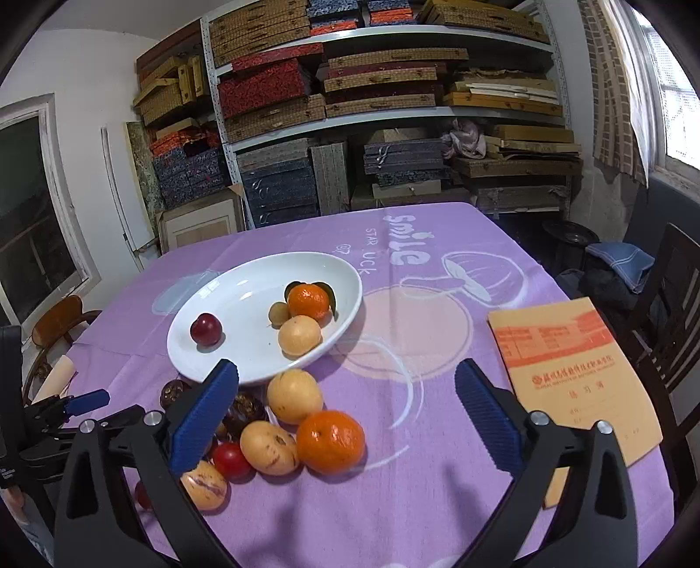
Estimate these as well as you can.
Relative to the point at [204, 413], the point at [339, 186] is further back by 1.26 m.
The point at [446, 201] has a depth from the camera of 1.26 m.
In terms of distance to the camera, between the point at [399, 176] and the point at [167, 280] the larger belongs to the point at [399, 176].
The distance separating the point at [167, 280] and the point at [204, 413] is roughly 0.60 m.
